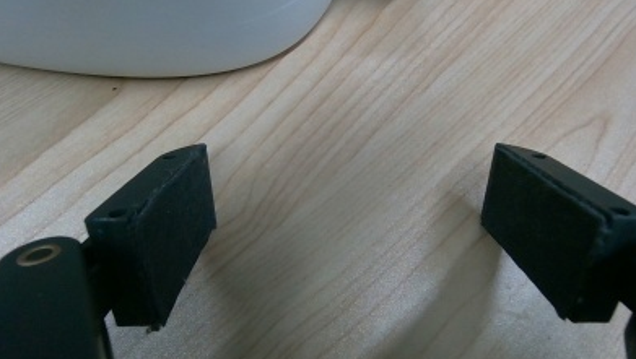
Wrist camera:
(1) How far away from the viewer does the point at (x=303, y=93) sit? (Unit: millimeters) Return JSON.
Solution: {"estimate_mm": 120}
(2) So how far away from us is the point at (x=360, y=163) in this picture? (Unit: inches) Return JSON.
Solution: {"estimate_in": 4.3}
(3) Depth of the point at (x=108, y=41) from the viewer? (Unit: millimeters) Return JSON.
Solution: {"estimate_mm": 104}
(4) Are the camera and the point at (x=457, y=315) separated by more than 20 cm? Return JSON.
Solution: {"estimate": false}
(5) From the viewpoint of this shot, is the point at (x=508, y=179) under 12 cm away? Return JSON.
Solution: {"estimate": true}
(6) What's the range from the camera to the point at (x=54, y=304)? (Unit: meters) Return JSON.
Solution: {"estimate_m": 0.051}
